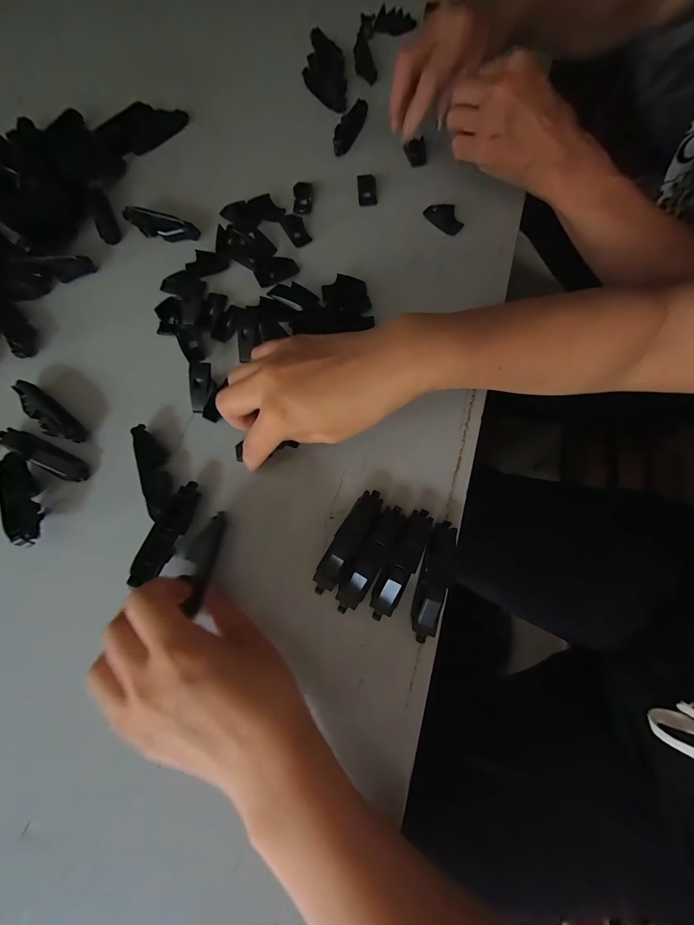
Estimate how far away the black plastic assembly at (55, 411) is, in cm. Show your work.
Endpoints: (16, 381), (85, 442)
True size: about 7.6 cm
Size in the image = sqrt((85 - 16)^2 + (442 - 381)^2) = 92 px
Focal length: about 340 px
Distance from the camera = focal length * true size / size in the image = 340 * 7.6 / 92 = 28.1 cm
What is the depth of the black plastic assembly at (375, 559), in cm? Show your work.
Endpoints: (400, 510), (339, 610)
True size: about 8.4 cm
Size in the image = sqrt((400 - 339)^2 + (610 - 510)^2) = 117 px
Distance from the camera = focal length * true size / size in the image = 340 * 8.4 / 117 = 24.4 cm
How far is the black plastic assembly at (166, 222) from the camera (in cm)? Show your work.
Endpoints: (123, 216), (200, 237)
True size: about 7.8 cm
Size in the image = sqrt((200 - 123)^2 + (237 - 216)^2) = 80 px
Distance from the camera = focal length * true size / size in the image = 340 * 7.8 / 80 = 33.1 cm
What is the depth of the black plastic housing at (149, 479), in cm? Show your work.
Endpoints: (138, 424), (158, 519)
True size: about 7.6 cm
Size in the image = sqrt((158 - 138)^2 + (519 - 424)^2) = 97 px
Distance from the camera = focal length * true size / size in the image = 340 * 7.6 / 97 = 26.6 cm
